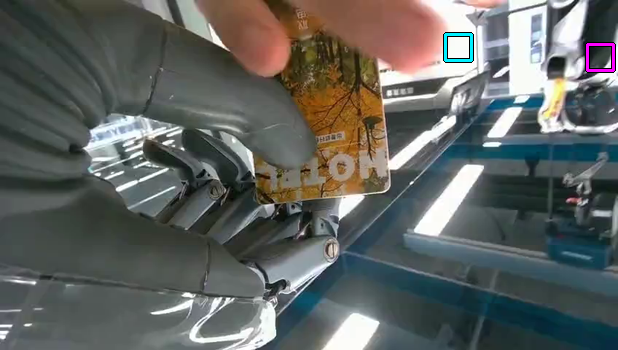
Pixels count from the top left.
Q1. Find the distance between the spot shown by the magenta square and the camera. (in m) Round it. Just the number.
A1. 1.3

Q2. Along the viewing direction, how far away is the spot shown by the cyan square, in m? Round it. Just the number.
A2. 6.4

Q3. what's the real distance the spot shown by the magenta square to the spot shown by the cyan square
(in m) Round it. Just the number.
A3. 5.8

